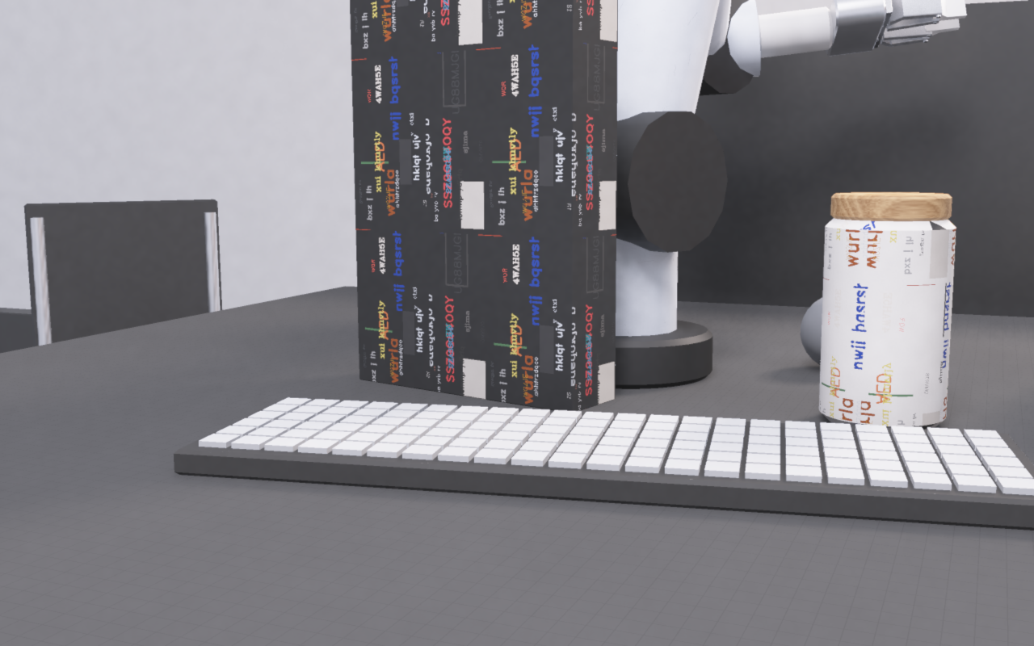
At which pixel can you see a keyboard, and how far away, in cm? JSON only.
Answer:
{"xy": [632, 460], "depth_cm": 54.7}

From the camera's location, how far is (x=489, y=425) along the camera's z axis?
622 mm

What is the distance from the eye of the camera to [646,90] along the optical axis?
80.6cm

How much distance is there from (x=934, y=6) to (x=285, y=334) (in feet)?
2.288

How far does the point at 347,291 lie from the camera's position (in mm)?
1420

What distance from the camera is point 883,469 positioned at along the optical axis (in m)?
0.529

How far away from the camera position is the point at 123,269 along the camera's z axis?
8.216ft

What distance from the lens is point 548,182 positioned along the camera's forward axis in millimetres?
713

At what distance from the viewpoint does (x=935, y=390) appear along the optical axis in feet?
2.176

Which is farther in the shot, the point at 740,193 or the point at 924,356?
the point at 740,193

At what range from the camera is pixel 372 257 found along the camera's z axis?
81.7cm

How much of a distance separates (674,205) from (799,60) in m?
0.576

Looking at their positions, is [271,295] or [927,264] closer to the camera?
[927,264]

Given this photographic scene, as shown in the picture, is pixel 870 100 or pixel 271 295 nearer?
pixel 870 100

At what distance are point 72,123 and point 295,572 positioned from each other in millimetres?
4642

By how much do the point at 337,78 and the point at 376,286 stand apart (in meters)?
3.750

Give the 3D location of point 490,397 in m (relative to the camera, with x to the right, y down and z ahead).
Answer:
(-0.018, 0.051, 0.764)

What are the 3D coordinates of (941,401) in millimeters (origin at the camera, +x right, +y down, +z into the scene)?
(256, 47, 669)
